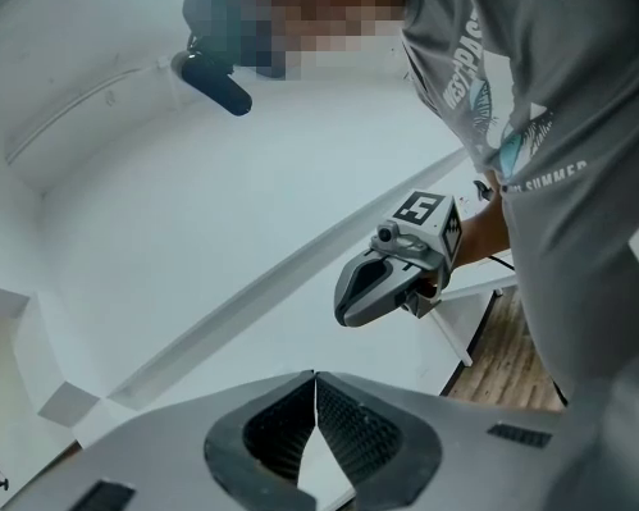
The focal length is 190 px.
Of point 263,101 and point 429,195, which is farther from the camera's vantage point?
point 263,101

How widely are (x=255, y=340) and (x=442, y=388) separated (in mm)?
1336

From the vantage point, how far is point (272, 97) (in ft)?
4.07

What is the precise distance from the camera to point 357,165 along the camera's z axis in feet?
3.93

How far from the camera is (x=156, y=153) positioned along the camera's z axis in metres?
0.89

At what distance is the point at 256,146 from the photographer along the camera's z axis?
105.0cm

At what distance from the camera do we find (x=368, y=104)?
1.54m

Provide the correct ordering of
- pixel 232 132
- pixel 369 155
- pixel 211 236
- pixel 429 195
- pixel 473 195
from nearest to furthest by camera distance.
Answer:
pixel 429 195
pixel 211 236
pixel 232 132
pixel 369 155
pixel 473 195

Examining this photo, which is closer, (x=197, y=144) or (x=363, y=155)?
(x=197, y=144)

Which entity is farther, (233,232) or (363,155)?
(363,155)

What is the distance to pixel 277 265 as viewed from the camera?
34.04 inches

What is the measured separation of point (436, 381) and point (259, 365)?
1189 millimetres

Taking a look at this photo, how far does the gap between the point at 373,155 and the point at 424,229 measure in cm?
129.8

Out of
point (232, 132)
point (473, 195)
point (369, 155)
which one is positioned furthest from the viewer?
point (473, 195)

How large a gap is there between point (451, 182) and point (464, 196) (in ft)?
0.62

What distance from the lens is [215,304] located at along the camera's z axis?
738 millimetres

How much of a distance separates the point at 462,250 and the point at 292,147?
1.13 m

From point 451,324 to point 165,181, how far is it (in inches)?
79.71

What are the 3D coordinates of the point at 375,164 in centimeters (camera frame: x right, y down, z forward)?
(38.4, -62.8, 125.3)

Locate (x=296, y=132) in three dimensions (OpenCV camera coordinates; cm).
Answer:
(-14.7, -81.0, 116.6)

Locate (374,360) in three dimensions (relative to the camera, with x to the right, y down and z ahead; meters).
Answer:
(0.321, 0.601, 0.994)

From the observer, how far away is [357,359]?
3.188ft

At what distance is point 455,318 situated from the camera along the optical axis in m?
1.22
